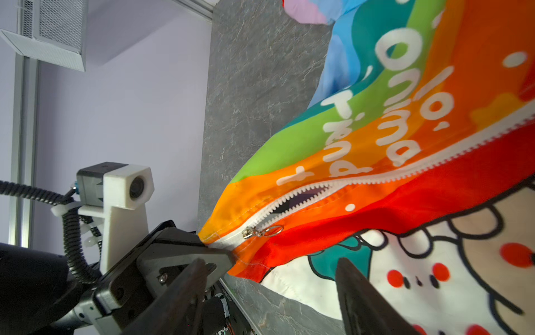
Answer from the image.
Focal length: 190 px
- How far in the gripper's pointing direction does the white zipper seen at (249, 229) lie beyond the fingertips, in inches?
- Close to 2.1in.
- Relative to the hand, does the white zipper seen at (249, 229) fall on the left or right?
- Confirmed: left.
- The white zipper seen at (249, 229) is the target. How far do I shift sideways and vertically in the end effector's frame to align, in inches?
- You'd move 0.6in left and 1.2in down.
